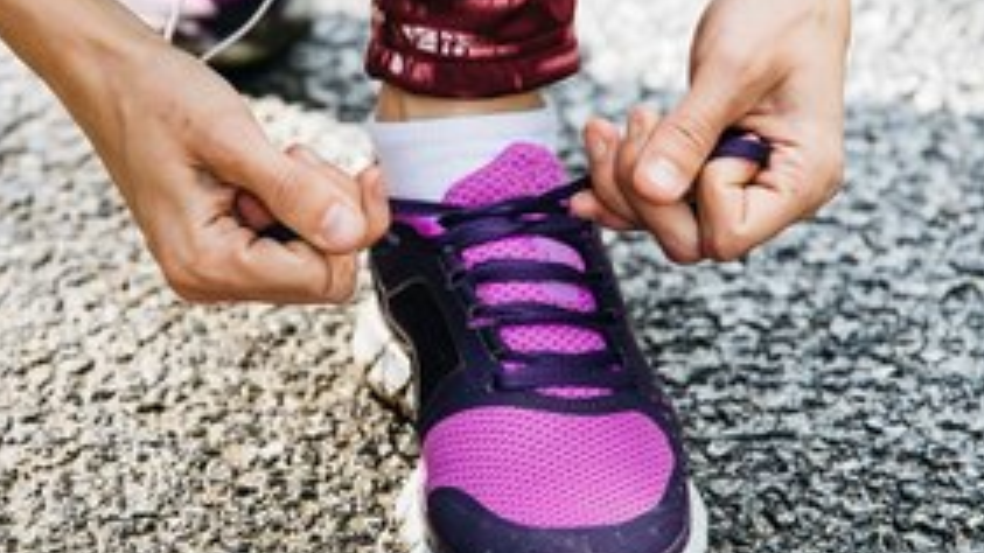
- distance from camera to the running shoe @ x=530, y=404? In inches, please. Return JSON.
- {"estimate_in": 47.3}
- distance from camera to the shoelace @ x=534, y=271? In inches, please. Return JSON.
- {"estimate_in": 48.4}
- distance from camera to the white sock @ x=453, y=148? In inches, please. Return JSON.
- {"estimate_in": 48.6}
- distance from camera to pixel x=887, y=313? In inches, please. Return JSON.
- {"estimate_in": 52.9}
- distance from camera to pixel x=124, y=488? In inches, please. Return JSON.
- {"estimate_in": 49.0}
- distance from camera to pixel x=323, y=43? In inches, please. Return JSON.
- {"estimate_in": 59.5}
